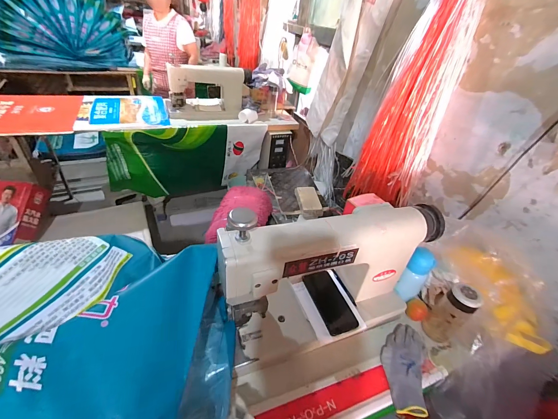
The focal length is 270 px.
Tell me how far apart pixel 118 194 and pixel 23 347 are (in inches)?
62.86

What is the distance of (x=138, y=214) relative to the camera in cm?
159.1

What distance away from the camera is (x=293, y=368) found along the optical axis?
1.825 ft

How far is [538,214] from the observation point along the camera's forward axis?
2.530 feet

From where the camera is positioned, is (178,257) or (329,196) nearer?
(178,257)

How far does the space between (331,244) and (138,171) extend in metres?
1.531

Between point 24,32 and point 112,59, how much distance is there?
1.755 ft

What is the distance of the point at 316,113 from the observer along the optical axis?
1.627 metres

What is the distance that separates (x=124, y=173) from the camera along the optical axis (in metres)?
1.635

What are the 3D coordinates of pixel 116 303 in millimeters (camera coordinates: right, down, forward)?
(-251, 145, 411)

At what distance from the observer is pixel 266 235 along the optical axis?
1.628 feet

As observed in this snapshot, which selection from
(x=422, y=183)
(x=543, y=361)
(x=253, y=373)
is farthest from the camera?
(x=422, y=183)

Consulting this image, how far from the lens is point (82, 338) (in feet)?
1.226

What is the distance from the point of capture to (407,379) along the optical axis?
0.577m

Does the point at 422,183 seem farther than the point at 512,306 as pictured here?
Yes

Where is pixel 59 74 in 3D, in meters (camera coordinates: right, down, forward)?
(-1.750, -1.072, 2.129)

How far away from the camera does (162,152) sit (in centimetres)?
159.7

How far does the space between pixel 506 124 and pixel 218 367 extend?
104.3 cm

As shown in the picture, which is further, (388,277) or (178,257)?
(388,277)

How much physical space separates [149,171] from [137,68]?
132.9cm

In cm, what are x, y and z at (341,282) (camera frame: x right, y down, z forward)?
(16.7, 19.3, 70.8)

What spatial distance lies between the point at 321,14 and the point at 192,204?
163.9cm

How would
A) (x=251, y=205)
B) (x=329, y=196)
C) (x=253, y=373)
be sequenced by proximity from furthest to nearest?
(x=329, y=196) → (x=251, y=205) → (x=253, y=373)
